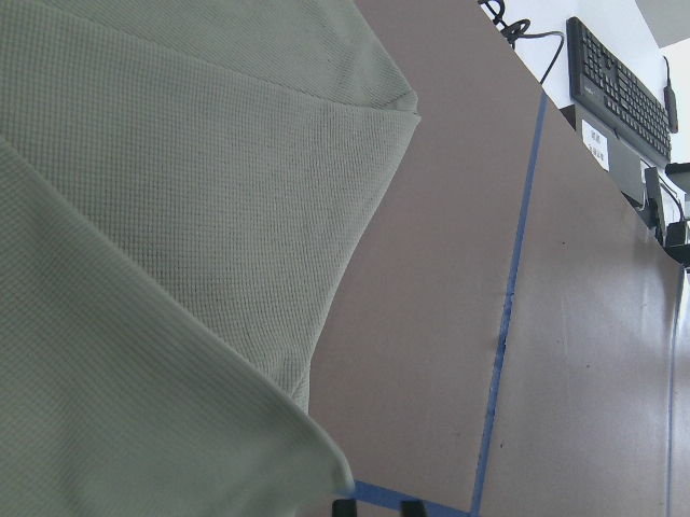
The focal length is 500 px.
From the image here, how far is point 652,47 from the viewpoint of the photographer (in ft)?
3.84

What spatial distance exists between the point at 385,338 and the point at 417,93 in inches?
7.10

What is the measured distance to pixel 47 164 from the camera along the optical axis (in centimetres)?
19.5

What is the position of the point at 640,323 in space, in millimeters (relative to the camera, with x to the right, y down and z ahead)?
(359, 76, 609)

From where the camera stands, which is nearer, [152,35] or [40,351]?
[40,351]

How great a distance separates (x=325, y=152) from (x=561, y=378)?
315 mm

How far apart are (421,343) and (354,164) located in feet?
0.41

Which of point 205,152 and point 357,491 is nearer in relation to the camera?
point 205,152

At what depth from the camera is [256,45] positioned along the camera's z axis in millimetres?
271

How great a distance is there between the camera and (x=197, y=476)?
0.21 metres

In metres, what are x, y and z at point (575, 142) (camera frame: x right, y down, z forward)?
(0.247, -0.128, 0.540)

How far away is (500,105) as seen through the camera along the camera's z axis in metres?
0.44

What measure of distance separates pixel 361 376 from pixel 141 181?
162mm

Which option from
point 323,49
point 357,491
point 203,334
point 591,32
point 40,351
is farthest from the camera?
point 591,32

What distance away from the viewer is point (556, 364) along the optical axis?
1.491ft

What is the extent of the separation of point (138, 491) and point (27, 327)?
78 millimetres

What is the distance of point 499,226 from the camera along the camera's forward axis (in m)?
0.42

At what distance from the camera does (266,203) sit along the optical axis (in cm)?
26.3

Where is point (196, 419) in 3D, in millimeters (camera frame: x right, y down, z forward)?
(-63, 67, 212)

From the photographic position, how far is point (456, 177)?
1.261 feet

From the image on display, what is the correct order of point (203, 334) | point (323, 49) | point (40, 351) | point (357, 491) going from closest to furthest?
point (40, 351)
point (203, 334)
point (357, 491)
point (323, 49)

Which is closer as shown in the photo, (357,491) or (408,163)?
(357,491)

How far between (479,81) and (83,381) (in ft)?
1.22
